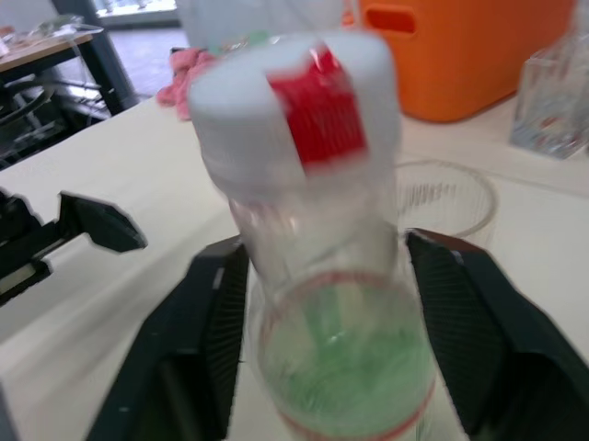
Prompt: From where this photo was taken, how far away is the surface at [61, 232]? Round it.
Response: 22 centimetres

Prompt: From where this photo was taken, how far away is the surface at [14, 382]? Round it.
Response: 25 centimetres

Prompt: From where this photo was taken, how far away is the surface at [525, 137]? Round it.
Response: 34 centimetres

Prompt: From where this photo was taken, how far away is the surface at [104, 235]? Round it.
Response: 20 centimetres

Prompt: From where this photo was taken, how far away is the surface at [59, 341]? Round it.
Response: 27 centimetres

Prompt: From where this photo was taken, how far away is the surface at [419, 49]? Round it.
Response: 37 centimetres

